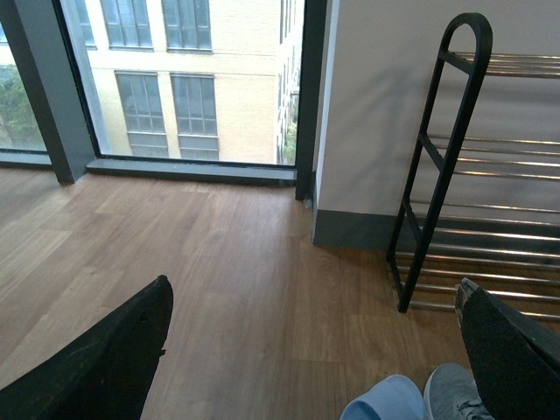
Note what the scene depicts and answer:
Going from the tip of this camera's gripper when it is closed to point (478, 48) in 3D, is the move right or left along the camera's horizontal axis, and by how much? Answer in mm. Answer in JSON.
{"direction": "right", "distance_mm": 252}

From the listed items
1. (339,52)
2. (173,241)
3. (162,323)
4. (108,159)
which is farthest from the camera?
(108,159)

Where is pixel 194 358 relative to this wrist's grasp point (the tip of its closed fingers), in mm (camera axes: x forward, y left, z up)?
(538, 165, -242)

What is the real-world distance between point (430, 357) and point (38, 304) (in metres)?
0.810

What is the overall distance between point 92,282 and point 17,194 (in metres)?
0.563

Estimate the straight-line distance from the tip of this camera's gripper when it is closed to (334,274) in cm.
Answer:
75.8

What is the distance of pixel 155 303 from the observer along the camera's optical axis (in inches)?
3.46

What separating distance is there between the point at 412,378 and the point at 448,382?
0.286 ft

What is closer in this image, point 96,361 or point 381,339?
point 96,361

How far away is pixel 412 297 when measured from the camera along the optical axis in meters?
0.774

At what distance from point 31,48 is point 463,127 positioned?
3.744 ft

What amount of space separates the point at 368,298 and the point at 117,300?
0.556 m

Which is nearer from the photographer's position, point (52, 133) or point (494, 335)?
point (494, 335)

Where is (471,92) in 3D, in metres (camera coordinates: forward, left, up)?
(0.473, -0.262, 0.167)

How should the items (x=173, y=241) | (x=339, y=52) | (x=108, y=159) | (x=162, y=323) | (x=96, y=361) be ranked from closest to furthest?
1. (x=96, y=361)
2. (x=162, y=323)
3. (x=339, y=52)
4. (x=173, y=241)
5. (x=108, y=159)

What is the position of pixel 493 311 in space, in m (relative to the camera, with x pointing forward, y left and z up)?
(0.082, -0.051, -0.023)

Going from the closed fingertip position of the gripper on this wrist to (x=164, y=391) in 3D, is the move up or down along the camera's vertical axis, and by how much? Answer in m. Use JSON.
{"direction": "down", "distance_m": 0.278}

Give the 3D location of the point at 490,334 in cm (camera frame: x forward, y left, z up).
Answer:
(8.2, -5.0, -2.9)

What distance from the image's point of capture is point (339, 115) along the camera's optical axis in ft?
2.375

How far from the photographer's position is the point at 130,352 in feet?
0.252

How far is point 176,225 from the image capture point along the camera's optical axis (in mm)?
995

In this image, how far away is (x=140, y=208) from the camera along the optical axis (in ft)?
3.509

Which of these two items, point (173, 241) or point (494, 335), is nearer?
point (494, 335)

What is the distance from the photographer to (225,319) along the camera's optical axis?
0.712 m

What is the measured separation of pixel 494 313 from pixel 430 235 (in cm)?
55.2

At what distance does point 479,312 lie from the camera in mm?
86

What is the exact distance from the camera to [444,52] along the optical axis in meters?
0.549
